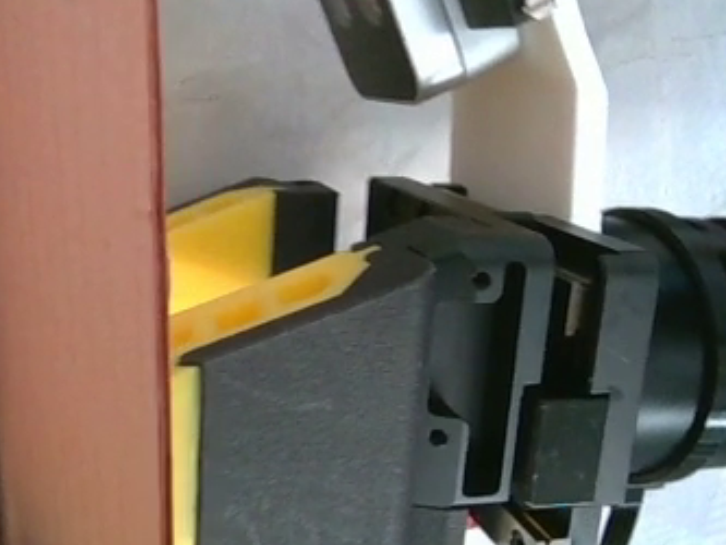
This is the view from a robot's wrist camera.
The range from the camera to the point at <552, 188> is 16.5 centimeters.
The direct distance between the point at <504, 110> and the point at <552, 188> works out to 1.9 centimeters.
Comparing the point at <504, 110> and the point at <574, 419>, the smaller distance from the camera belongs to the point at <574, 419>.
The point at <64, 293> sits 6.8 centimeters from the camera.
In terms of distance to the camera, between the point at <681, 260> and the point at <343, 182> the larger belongs to the point at <343, 182>.
The estimated depth of the point at <304, 88> from the camera is 23.8 centimeters.
The distance separating the point at <343, 182> and the point at <304, 88> is roughly 3.3 centimeters.
